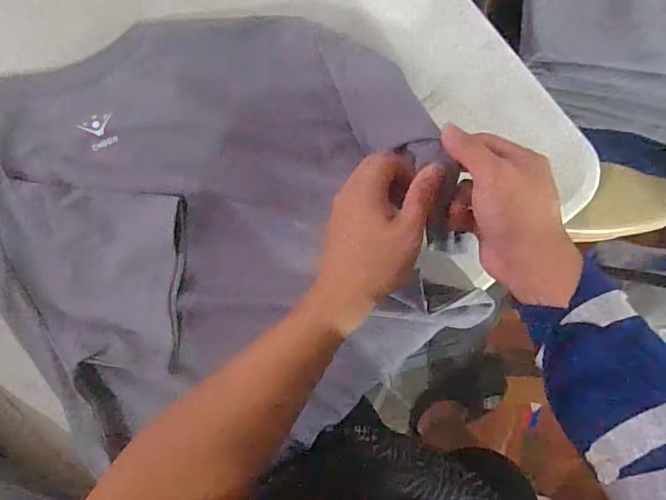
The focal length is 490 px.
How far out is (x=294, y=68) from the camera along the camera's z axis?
459mm

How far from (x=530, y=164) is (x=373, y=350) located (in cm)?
23.1

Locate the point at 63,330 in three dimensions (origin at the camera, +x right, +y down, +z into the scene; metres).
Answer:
(-0.266, 0.079, 0.474)

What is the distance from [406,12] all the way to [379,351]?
0.33 meters

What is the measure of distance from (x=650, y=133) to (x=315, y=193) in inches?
19.11

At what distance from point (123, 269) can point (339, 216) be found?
238 millimetres

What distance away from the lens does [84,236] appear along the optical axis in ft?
1.56

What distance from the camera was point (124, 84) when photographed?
0.46m

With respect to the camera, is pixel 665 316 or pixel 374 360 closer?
pixel 374 360

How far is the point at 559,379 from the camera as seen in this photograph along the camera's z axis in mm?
327

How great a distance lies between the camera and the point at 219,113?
1.541 feet

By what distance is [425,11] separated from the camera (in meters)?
0.48

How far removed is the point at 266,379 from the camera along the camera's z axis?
1.115 feet

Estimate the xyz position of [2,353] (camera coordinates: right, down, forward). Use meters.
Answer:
(-0.357, 0.112, 0.518)

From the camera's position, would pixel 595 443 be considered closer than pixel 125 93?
Yes

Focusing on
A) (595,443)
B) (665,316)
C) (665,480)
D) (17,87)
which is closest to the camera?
(665,480)

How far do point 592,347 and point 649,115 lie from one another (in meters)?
0.47

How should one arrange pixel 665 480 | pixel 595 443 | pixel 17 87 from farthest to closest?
pixel 17 87, pixel 595 443, pixel 665 480

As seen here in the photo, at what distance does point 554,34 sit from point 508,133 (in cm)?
19.7

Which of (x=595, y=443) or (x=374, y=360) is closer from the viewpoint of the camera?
(x=595, y=443)

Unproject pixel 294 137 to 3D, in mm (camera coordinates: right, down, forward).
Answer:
(-38, -107, 474)

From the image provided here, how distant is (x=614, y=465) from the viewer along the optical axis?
29.4 centimetres

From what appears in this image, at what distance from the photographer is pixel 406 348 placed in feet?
1.62
